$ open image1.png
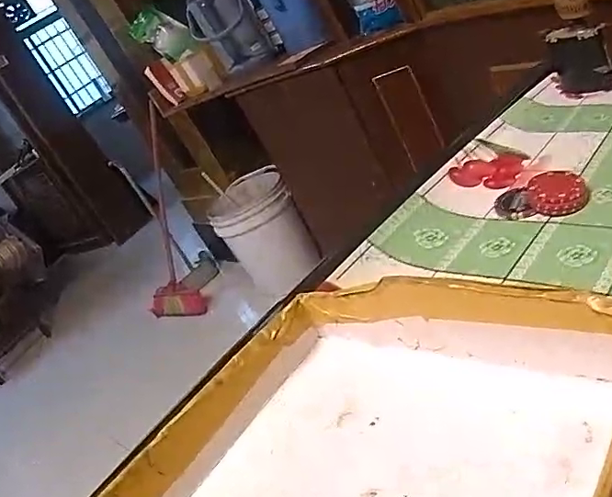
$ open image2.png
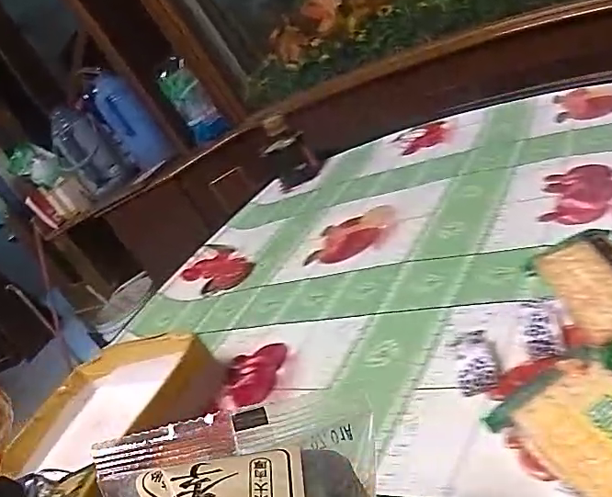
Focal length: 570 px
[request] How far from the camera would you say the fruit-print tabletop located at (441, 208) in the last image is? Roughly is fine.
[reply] 0.5 m
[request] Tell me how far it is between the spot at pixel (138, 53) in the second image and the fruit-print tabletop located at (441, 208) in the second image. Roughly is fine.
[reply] 1.5 m
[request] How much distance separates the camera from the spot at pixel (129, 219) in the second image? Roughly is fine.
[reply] 1.8 m
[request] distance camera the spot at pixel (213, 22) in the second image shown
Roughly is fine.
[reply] 1.5 m
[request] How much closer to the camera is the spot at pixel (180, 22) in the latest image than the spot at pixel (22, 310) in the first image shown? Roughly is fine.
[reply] 1.5 m
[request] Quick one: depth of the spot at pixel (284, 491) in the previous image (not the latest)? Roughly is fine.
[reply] 0.2 m
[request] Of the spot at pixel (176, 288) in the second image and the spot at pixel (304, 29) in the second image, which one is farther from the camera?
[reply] the spot at pixel (304, 29) in the second image
